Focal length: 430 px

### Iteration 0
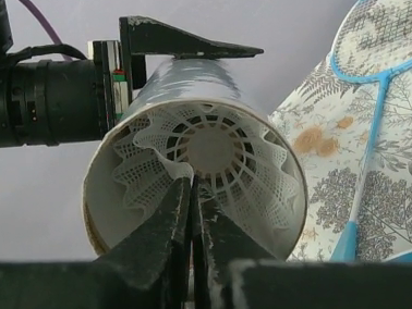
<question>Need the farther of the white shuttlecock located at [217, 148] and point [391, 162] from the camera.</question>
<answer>point [391, 162]</answer>
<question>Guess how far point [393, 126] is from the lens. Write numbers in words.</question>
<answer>four hundred seventy millimetres</answer>
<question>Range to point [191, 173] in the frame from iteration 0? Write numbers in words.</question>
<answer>one hundred fifty-five millimetres</answer>
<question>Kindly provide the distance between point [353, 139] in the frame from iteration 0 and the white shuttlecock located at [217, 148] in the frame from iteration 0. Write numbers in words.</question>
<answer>three hundred eighty-eight millimetres</answer>

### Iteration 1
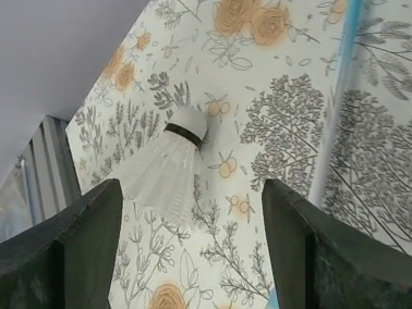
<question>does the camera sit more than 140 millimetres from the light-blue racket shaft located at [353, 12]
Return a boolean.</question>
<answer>true</answer>
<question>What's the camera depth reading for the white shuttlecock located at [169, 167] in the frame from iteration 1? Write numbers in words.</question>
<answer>two hundred sixty-eight millimetres</answer>
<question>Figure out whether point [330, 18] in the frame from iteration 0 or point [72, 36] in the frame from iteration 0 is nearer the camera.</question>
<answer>point [72, 36] in the frame from iteration 0</answer>
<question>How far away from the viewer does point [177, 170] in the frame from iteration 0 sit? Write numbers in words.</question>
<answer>one hundred fifty-four millimetres</answer>
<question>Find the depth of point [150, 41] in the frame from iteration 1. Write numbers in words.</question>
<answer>three hundred eighty-five millimetres</answer>
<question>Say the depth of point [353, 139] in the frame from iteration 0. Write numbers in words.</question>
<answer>five hundred three millimetres</answer>
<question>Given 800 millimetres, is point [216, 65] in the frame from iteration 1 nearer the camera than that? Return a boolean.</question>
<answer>true</answer>
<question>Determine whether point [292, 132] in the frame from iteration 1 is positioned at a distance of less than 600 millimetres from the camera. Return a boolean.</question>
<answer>true</answer>
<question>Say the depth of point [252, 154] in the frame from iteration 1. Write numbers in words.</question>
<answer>two hundred sixty-five millimetres</answer>
